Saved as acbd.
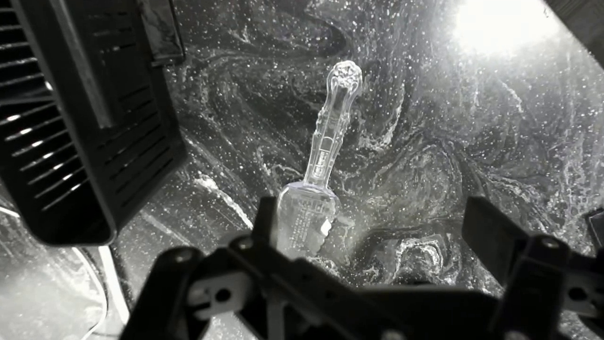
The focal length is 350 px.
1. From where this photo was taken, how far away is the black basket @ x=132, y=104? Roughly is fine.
237 mm
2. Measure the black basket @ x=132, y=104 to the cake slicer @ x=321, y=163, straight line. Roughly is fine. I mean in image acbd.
156 mm
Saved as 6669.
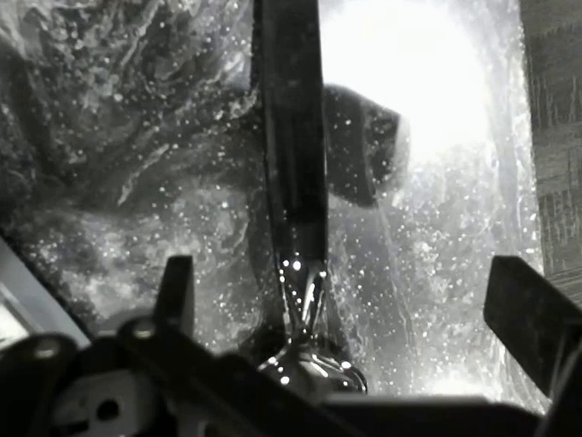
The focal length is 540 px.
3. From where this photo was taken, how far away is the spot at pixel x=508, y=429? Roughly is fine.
93 mm
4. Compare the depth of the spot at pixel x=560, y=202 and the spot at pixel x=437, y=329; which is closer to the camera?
the spot at pixel x=437, y=329
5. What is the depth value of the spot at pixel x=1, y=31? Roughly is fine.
173 mm
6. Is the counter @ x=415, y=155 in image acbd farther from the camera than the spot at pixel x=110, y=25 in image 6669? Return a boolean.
true
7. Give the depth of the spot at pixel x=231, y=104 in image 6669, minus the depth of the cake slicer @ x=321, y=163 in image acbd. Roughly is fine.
-116 mm
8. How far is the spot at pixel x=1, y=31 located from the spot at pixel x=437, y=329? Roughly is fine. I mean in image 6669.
210 mm
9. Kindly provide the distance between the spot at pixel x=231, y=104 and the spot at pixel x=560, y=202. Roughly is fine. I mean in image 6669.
1310 mm
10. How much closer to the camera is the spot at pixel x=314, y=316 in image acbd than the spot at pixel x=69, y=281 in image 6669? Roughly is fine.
132 mm
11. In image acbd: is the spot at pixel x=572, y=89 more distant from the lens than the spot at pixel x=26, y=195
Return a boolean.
true
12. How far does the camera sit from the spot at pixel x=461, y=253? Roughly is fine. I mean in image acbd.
342 mm
